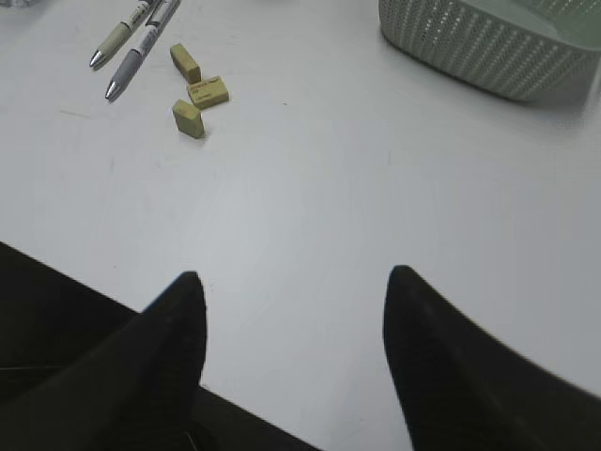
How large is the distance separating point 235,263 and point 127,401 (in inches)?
11.37

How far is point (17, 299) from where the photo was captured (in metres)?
1.02

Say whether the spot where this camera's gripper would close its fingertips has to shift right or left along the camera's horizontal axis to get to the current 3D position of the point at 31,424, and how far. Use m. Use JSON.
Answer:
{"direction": "left", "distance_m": 0.034}

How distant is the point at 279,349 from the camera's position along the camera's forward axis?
13.07 inches

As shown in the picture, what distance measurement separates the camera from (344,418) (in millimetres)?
316

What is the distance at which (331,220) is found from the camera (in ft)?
1.23

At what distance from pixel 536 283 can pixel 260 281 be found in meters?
0.22

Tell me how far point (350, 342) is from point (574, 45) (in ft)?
0.91

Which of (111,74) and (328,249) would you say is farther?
(111,74)

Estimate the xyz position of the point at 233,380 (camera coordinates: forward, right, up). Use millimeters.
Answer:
(322, -48, -119)

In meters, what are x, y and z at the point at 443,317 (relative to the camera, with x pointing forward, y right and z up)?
(0.092, 0.028, -0.022)

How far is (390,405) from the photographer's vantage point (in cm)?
32.1

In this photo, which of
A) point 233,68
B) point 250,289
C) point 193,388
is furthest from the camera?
point 233,68

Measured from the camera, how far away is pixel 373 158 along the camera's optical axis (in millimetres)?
400

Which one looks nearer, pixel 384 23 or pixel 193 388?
pixel 193 388

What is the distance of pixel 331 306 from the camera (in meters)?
0.35

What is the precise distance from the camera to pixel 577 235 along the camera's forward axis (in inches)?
15.08

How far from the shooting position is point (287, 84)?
425mm

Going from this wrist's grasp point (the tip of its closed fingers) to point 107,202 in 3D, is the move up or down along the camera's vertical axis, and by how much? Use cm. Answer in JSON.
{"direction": "up", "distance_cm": 3.1}

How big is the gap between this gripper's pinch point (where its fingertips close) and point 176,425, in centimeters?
4.0

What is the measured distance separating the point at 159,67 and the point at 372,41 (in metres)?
0.20

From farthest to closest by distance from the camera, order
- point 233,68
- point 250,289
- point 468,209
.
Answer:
1. point 233,68
2. point 468,209
3. point 250,289

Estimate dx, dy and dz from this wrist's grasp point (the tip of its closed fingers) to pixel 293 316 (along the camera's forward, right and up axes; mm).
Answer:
(221, -5, -54)

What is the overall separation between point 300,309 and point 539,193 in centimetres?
22.8

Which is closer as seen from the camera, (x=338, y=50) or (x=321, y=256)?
(x=321, y=256)

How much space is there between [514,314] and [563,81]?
19.8cm

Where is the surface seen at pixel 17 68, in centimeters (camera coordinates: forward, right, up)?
(41.2, -25.3, 12.5)
